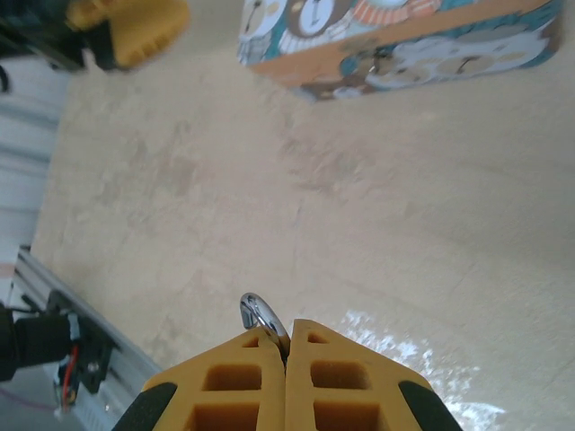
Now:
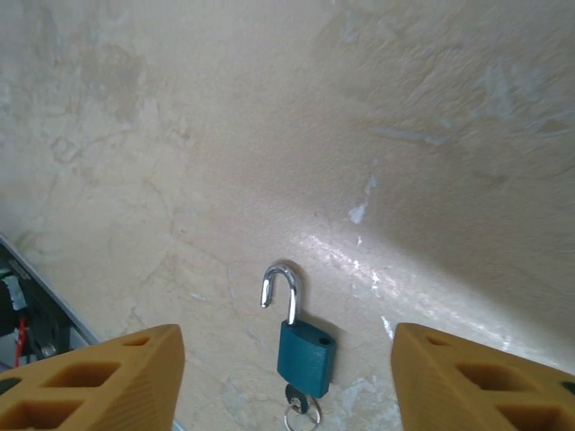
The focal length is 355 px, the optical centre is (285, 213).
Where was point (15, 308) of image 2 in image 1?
[71, 338]
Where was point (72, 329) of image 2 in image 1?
[114, 348]
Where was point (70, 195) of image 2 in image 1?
[134, 246]
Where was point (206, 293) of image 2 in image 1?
[218, 288]
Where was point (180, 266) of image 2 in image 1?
[204, 276]
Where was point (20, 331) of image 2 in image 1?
[71, 356]
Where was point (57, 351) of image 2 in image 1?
[98, 367]
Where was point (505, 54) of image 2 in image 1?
[343, 154]
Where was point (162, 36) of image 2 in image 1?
[208, 152]
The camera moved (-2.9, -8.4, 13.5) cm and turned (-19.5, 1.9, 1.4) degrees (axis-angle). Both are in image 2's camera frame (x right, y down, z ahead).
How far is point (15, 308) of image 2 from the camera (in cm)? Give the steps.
Match in image 1: (71, 338)
Lens distortion: small
Corrected for the turn = (71, 338) rotated by (19.5, -1.9, -1.4) degrees = (70, 219)
Shift in y = 219 - 308 = -89 px
Pixels from centre = 219 - 213 = 6 px
Depth = (focal length * move down - pixels from centre * move ahead) / shift = (355 * (-8.4) - 6 * 13.5) / (-89) = (-2982 - 81) / (-89) = -3063 / (-89) = 34.4 cm
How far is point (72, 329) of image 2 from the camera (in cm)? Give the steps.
Match in image 1: (114, 348)
Lens distortion: small
Corrected for the turn = (114, 348) rotated by (19.5, -1.9, -1.4) degrees = (113, 226)
Shift in y = 226 - 329 = -103 px
Pixels from centre = 226 - 213 = 13 px
Depth = (focal length * move down - pixels from centre * move ahead) / shift = (355 * (-8.4) - 13 * 13.5) / (-103) = (-2982 - 175.5) / (-103) = -3157.5 / (-103) = 30.7 cm
